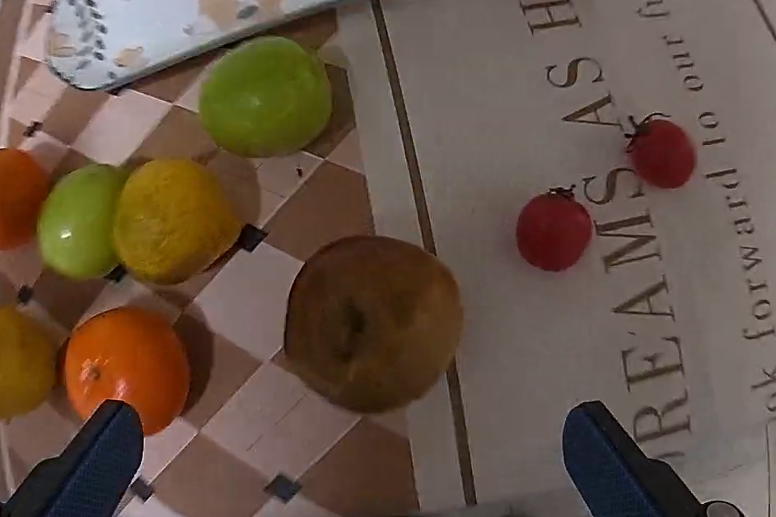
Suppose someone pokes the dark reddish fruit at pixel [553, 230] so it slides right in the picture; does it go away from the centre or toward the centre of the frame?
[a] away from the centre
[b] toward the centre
a
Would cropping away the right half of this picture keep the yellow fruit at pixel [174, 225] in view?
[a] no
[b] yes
b
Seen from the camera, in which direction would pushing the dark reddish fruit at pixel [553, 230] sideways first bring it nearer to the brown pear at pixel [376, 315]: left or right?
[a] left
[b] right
a
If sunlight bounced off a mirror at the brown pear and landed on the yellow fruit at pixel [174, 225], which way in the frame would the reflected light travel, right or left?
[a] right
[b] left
b
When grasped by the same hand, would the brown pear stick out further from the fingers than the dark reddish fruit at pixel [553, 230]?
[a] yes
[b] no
a
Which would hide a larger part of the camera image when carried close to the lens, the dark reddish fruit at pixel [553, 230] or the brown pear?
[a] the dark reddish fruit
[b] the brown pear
b
